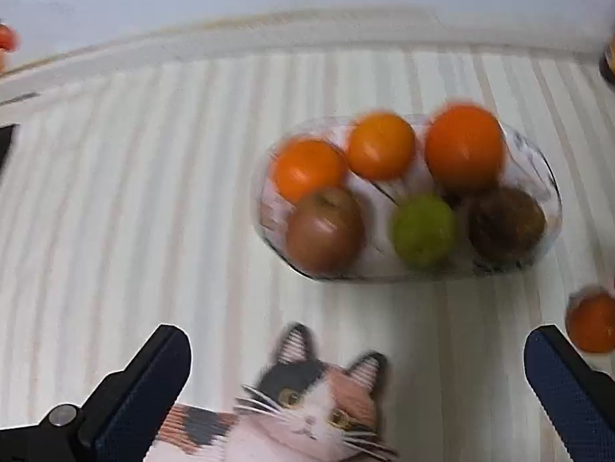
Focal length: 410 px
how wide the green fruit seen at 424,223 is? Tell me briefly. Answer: For the green fruit seen at 424,223, the width is 0.051 meters.
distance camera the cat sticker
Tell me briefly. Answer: The estimated depth of the cat sticker from the camera is 0.295 meters.
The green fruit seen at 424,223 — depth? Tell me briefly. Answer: The green fruit seen at 424,223 appears at a camera distance of 0.308 meters.
